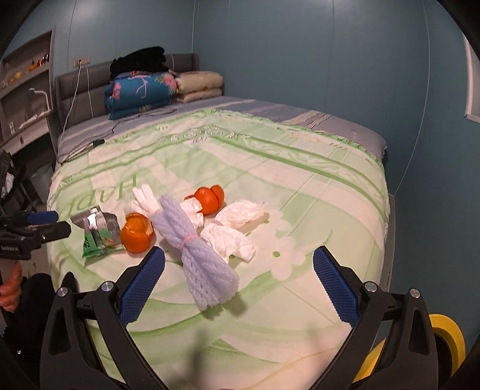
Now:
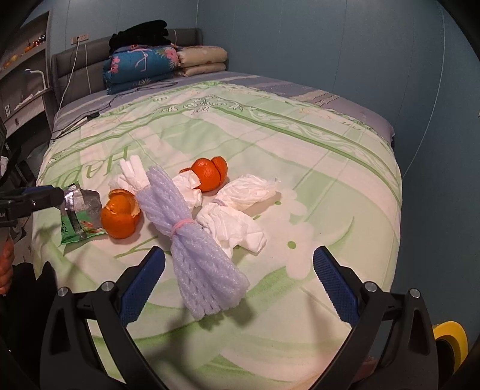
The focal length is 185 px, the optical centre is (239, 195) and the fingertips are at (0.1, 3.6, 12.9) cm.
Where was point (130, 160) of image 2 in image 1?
[141, 188]
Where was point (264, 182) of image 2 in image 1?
[254, 205]
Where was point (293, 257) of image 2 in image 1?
[277, 263]
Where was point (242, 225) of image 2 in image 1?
[236, 239]
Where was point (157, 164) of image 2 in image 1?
[165, 192]
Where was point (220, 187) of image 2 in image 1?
[218, 211]
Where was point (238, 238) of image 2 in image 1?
[232, 249]
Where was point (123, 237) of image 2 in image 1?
[139, 251]
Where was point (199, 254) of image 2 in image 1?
[203, 259]
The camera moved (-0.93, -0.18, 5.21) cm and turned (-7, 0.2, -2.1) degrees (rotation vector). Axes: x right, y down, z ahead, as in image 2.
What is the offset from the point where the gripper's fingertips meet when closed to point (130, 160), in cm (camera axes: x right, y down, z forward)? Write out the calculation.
In image 1: (141, 188)
Lens distortion: too large to triangulate
Estimated depth ≈ 24.4 cm
Right of the camera ≈ -16.8 cm
Down from the camera ≈ -5.3 cm
Offset = (right, down, depth) - fingertips = (-16.8, -5.3, 24.4) - (0.1, 3.6, 12.9) = (-16.9, -8.9, 11.5) cm
Would closing now pinch that exact spot? no
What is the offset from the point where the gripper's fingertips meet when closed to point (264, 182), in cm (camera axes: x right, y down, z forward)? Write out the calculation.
In image 1: (254, 205)
Lens distortion: small
With the camera's turn undone = (254, 205) rotated by (7, -0.2, 2.1) degrees = (253, 183)
Disparity in x = 253 - 264 = -11 px
Pixels from centre = 253 - 239 = 14 px
Depth = (focal length × move right - pixels from centre × move ahead) / disparity = (185 × (-0.93) - 14 × 5.21) / (-11) = (-172.05 - 72.94) / (-11) = -244.99 / (-11) = 22.3 cm
Right of the camera = (x - centre x) × depth / focal length = (264 - 239) × 22.3 / 185 = 3.0 cm
Down from the camera = (y - centre y) × depth / focal length = (182 - 195) × 22.3 / 185 = -1.6 cm
Offset = (right, down, depth) - fingertips = (3.0, -1.6, 22.3) - (0.1, 3.6, 12.9) = (2.9, -5.2, 9.4) cm
Would closing now pinch that exact spot? no
